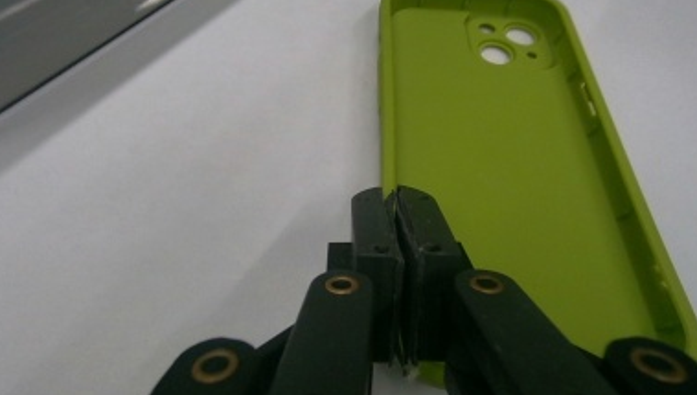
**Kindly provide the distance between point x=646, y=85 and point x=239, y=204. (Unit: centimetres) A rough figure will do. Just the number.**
16

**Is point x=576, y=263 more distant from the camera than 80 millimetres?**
yep

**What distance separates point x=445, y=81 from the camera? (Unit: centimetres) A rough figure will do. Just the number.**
15

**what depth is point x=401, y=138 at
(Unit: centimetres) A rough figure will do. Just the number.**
14

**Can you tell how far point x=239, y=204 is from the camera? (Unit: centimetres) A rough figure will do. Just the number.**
13

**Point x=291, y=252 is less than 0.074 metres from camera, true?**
nope

